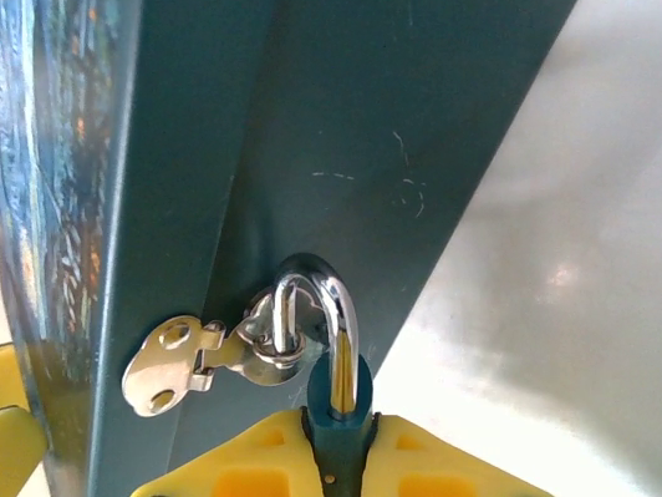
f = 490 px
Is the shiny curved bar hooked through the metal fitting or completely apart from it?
Hooked through it
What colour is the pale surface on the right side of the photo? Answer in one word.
White
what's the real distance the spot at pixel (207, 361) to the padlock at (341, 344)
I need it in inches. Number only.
1.2
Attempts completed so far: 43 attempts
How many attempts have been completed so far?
So far, 43 attempts have been completed.
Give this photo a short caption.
Gripper holding a padlock at a hasp
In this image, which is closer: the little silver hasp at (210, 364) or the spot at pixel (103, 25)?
spot at pixel (103, 25)
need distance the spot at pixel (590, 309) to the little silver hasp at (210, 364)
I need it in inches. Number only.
2.9
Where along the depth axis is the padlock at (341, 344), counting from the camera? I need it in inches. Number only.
3.0
